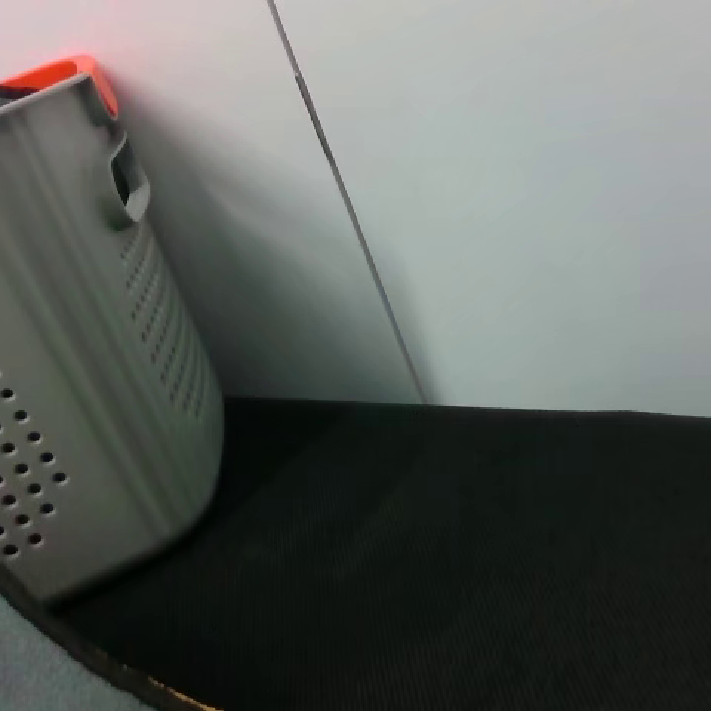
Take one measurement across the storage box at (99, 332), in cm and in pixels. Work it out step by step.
True size ≈ 22.5 cm
Edges: (99, 92), (99, 578)
Apparent size = 578 - 92 = 486 px
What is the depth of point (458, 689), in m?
0.337
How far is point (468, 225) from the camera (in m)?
0.468
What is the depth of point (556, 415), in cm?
49.4
